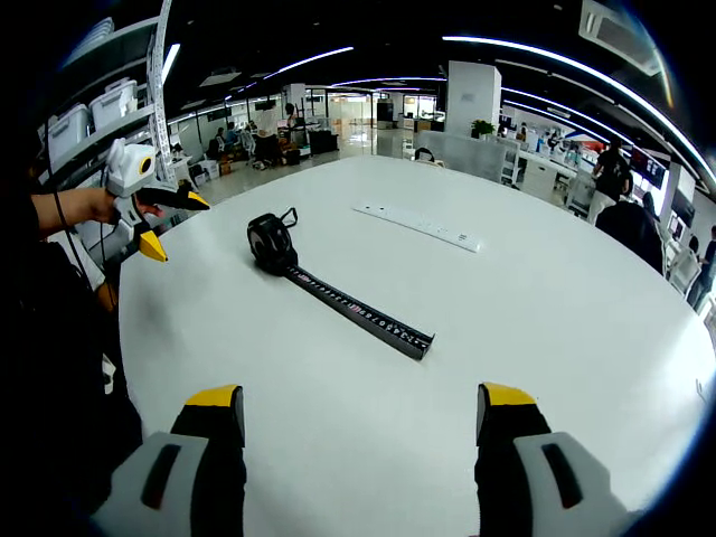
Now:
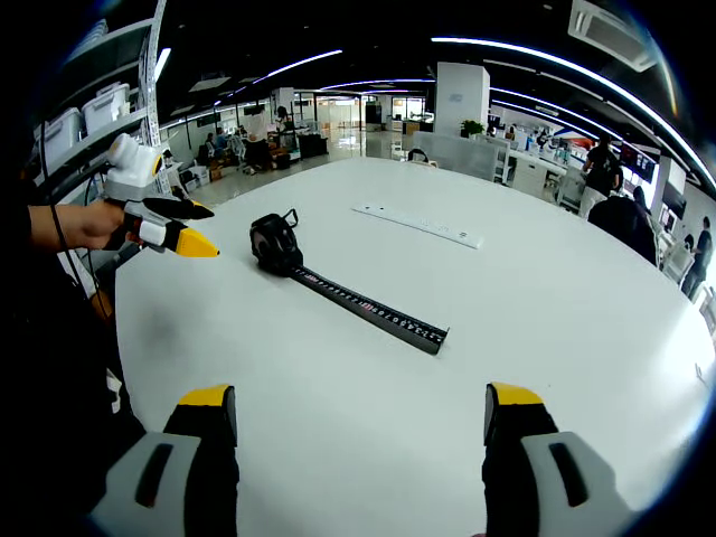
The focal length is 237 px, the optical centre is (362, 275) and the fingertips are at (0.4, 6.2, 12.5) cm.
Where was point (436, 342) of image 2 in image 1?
[421, 348]
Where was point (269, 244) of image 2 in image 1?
[264, 243]
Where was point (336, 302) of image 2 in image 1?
[326, 303]
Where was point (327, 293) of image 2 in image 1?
[318, 294]
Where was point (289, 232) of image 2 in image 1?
[283, 232]
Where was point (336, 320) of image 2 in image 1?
[326, 322]
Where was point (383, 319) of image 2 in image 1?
[370, 322]
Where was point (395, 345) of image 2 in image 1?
[382, 349]
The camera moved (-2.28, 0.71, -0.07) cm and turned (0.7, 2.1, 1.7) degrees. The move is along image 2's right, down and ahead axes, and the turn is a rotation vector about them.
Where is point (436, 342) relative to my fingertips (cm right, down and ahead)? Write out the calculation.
Match in image 1: (421, 348)
Lens distortion: small
Without the rotation = (421, 348) rotated by (-0.7, -2.1, -1.7) degrees = (414, 349)
Parallax in x = 414 − 436 = -22 px
Pixels from centre = 414 − 362 = 52 px
Depth = (focal length × move right − pixels from centre × move ahead) ÷ parallax = (237 × (-2.28) − 52 × (-0.07)) ÷ (-22) = (-540.36 − (-3.64)) ÷ (-22) = -536.72 ÷ (-22) = 24.4 cm
Right of the camera ≈ 8.2 cm
Down from the camera ≈ 7.4 cm
From the fingertips = (right, down, depth) − fingertips = (8.2, 7.4, 24.4) − (0.4, 6.2, 12.5) = (7.8, 1.2, 11.9) cm
Is that point where the fingertips would close? no
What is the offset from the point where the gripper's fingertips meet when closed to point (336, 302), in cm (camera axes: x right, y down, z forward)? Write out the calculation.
Match in image 1: (326, 303)
Lens distortion: small
Without the rotation = (326, 303) rotated by (-0.7, -2.1, -1.7) degrees = (318, 307)
Parallax in x = 318 − 336 = -18 px
Pixels from centre = 318 − 362 = -44 px
Depth = (focal length × move right − pixels from centre × move ahead) ÷ parallax = (237 × (-2.28) − (-44) × (-0.07)) ÷ (-18) = (-540.36 − 3.08) ÷ (-18) = -543.44 ÷ (-18) = 30.2 cm
Right of the camera = (x − centre x) × depth ÷ focal length = (336 − 362) × 30.2 ÷ 237 = -3.3 cm
Down from the camera = (y − centre y) × depth ÷ focal length = (302 − 275) × 30.2 ÷ 237 = 3.4 cm
From the fingertips = (right, down, depth) − fingertips = (-3.3, 3.4, 30.2) − (0.4, 6.2, 12.5) = (-3.7, -2.8, 17.7) cm
Is that point where the fingertips would close? no
